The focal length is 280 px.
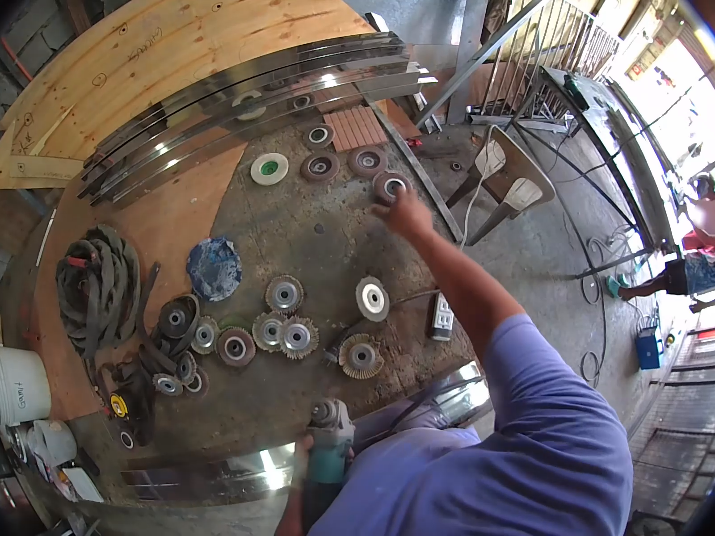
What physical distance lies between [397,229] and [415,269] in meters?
0.13

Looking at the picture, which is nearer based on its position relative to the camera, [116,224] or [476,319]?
[476,319]

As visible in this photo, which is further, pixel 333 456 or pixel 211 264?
pixel 211 264

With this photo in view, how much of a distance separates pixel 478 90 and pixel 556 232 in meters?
1.15

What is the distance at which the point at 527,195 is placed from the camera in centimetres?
116.8

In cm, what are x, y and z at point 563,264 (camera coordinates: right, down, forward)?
(139.4, -2.8, 148.5)

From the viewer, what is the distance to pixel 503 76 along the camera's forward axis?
4.798 ft

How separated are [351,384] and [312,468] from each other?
0.20 meters

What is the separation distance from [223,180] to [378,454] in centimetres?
70.3

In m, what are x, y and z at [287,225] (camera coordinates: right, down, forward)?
(-0.160, -0.097, 0.615)

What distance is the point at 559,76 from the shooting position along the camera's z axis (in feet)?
3.46

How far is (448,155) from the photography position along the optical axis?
1.62 m

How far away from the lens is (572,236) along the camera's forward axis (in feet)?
5.04

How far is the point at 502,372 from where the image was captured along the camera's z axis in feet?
0.86

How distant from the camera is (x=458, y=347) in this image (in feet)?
1.87

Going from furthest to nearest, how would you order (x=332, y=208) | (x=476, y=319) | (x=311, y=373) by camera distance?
(x=332, y=208)
(x=311, y=373)
(x=476, y=319)

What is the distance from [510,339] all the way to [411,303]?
323 millimetres

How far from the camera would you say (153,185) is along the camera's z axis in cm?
61.5

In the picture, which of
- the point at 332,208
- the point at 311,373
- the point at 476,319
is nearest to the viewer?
the point at 476,319

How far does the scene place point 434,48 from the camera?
126.0 centimetres

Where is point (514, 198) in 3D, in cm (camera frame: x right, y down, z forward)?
(74.5, -33.1, 112.9)

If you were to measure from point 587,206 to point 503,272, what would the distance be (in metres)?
1.20

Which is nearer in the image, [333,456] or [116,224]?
[333,456]
